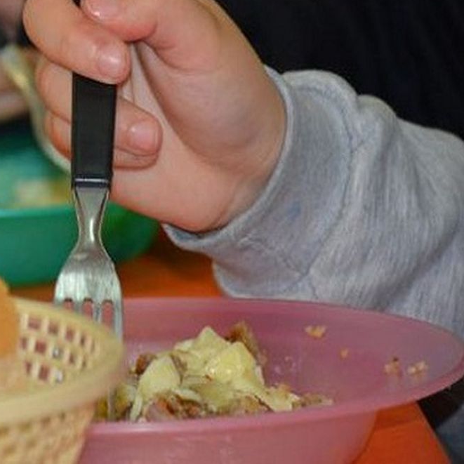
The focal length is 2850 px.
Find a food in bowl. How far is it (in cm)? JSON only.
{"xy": [205, 381], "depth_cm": 109.5}
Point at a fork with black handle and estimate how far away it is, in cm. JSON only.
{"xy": [92, 158], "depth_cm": 114.5}
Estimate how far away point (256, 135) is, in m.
1.21
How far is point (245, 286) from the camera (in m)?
1.25
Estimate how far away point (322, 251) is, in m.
1.24
